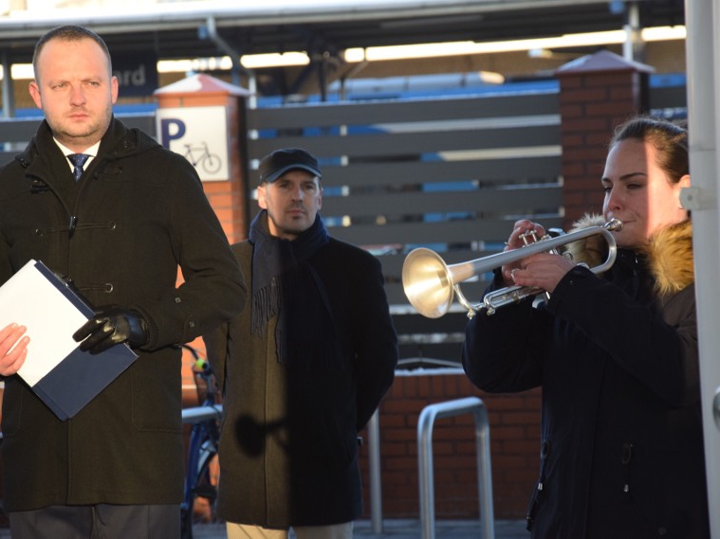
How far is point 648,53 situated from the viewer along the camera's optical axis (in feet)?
72.8

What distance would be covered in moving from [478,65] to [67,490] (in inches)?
732

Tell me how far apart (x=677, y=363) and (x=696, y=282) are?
1556 millimetres

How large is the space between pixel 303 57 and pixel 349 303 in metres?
14.9

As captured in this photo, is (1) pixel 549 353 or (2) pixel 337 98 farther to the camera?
(2) pixel 337 98

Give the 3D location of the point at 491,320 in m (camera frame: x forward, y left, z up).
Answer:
(6.14, -0.35, -0.14)

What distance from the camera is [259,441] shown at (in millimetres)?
8778

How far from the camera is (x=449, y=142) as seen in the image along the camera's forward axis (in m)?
15.9

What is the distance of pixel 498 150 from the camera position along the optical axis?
51.9 feet

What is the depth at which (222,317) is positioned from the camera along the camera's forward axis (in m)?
5.97

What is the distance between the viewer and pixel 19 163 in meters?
6.02

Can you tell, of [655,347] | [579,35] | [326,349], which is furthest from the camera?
[579,35]

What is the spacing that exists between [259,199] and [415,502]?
553 cm

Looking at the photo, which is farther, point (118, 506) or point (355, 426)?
point (355, 426)

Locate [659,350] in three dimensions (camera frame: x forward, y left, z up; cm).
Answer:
(544, -71, -19)

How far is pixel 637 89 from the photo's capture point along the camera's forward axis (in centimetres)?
1509

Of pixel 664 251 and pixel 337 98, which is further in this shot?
pixel 337 98

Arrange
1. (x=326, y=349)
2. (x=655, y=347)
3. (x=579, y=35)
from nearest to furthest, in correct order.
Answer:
(x=655, y=347)
(x=326, y=349)
(x=579, y=35)

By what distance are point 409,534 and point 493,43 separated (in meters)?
10.1

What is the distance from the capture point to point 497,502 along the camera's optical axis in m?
14.9

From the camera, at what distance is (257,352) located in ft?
29.1

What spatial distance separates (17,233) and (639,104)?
381 inches

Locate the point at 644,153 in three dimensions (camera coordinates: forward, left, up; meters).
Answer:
(5.96, -0.74, 0.30)
